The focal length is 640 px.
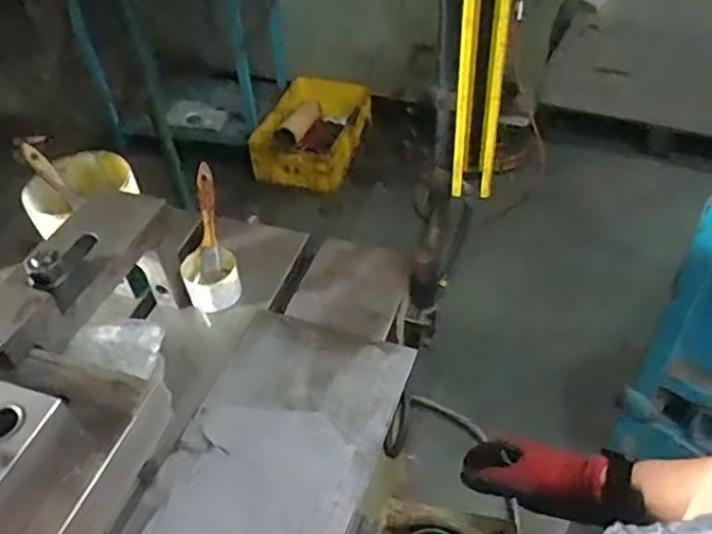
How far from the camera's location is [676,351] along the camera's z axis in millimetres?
1003

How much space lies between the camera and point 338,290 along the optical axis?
0.805 metres

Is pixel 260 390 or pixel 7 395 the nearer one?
pixel 7 395

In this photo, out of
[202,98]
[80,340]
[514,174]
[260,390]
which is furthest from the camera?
[202,98]

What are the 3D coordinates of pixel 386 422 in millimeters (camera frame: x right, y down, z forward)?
(32, 163, 674)

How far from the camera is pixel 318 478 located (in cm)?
61.6

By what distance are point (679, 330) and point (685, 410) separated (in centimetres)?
22.9

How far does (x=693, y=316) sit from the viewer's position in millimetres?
943

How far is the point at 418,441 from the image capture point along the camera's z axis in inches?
64.71

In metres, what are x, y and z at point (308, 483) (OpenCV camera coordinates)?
(-0.046, 0.206, 0.612)

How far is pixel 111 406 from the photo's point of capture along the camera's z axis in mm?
529

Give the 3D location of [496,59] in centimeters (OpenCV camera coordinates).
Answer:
(15.2, -22.5, 69.7)

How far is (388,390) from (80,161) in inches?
20.68

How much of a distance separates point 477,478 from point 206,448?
0.270m

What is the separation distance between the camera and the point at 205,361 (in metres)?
0.750

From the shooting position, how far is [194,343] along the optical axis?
0.759m

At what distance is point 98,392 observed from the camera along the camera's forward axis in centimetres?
53.6

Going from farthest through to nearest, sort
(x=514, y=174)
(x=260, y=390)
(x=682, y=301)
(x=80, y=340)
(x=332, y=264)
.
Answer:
(x=514, y=174)
(x=682, y=301)
(x=332, y=264)
(x=260, y=390)
(x=80, y=340)

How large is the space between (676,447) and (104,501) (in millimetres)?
1032

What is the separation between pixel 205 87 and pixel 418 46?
0.889 metres

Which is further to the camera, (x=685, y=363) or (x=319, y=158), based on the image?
(x=319, y=158)

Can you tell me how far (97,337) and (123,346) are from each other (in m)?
0.026

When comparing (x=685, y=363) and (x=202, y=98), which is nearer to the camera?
(x=685, y=363)
